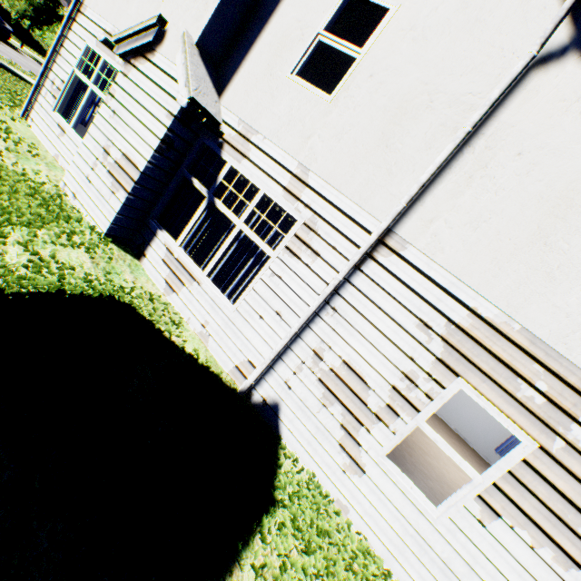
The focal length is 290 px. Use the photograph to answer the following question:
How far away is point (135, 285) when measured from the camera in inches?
207

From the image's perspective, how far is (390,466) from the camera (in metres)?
3.95

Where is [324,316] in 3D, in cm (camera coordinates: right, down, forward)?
(52, 39, 441)

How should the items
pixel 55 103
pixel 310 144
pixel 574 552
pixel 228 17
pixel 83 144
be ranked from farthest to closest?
pixel 55 103 > pixel 83 144 > pixel 228 17 > pixel 310 144 > pixel 574 552

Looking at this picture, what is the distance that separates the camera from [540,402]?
333 centimetres

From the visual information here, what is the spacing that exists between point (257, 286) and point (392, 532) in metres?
3.94

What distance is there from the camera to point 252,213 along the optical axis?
17.7 feet

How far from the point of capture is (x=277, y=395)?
4.64 metres

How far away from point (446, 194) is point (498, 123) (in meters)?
1.03

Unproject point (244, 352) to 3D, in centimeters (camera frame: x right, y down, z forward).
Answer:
(-78, 106, 493)

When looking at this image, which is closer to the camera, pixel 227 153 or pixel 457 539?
pixel 457 539

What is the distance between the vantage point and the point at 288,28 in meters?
4.98

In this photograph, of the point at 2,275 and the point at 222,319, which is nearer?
the point at 2,275

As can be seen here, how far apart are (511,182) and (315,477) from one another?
4.77 metres

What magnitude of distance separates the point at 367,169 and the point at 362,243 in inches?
43.6

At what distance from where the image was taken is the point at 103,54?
6984 millimetres

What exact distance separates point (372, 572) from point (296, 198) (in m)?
5.22

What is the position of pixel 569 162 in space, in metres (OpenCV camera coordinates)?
(3.22, -1.48, 3.36)

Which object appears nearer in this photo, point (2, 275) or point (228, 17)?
point (2, 275)

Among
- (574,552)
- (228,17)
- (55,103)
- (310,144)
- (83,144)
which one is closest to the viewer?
(574,552)

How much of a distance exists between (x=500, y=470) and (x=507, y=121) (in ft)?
13.9

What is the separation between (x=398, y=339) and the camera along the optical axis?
397cm

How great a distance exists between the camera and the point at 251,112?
518cm
